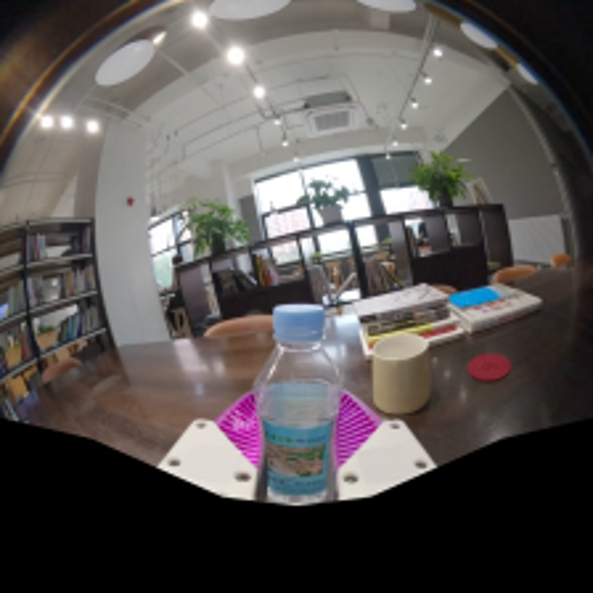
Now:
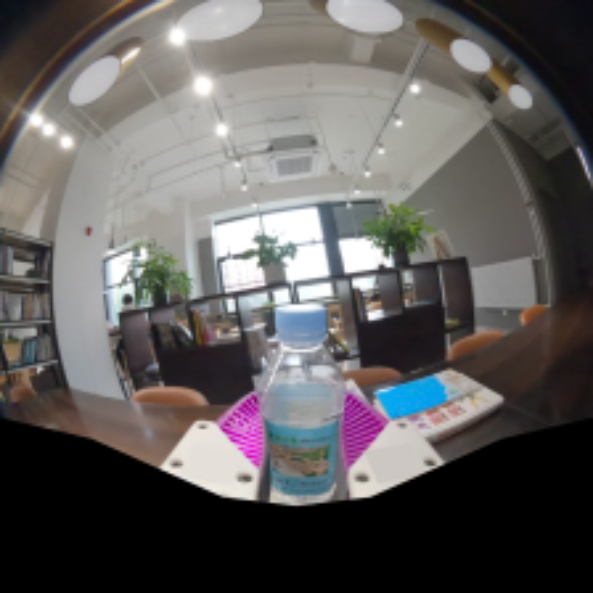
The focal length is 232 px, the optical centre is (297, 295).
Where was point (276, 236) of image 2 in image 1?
[329, 181]
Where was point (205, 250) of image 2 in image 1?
[247, 207]
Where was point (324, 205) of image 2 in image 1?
[363, 157]
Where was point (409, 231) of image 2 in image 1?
[450, 177]
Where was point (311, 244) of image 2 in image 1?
[353, 195]
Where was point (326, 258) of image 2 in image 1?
[369, 207]
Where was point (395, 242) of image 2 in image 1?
[439, 186]
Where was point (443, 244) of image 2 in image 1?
[482, 191]
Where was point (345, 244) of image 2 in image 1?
[387, 194]
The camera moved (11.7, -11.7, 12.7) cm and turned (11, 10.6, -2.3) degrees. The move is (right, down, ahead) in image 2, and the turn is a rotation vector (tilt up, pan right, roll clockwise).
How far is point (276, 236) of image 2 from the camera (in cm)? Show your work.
In image 1: (329, 181)
Lens distortion: too large to triangulate
Estimated depth ≈ 169.8 cm
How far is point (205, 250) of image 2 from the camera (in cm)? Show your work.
In image 1: (247, 207)
Lens distortion: too large to triangulate
Estimated depth ≈ 602.9 cm
